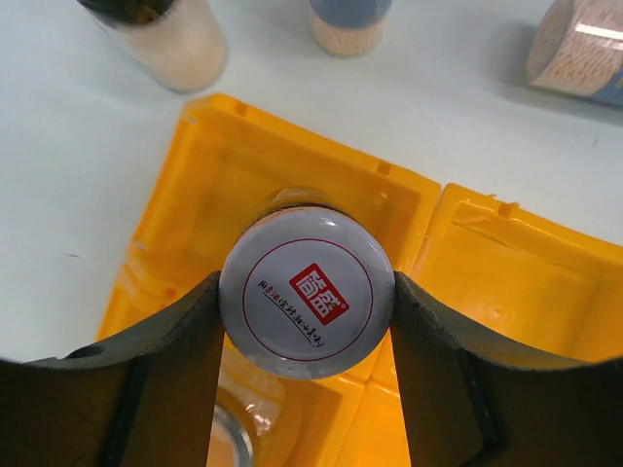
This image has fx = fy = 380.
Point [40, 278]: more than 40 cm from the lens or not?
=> No.
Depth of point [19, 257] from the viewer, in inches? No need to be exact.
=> The depth is 12 in.
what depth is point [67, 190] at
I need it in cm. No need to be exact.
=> I'd estimate 30 cm.
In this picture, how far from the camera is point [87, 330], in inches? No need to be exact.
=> 12 in.
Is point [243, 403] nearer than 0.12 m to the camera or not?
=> No.
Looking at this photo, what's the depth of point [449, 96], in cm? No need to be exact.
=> Its depth is about 29 cm.
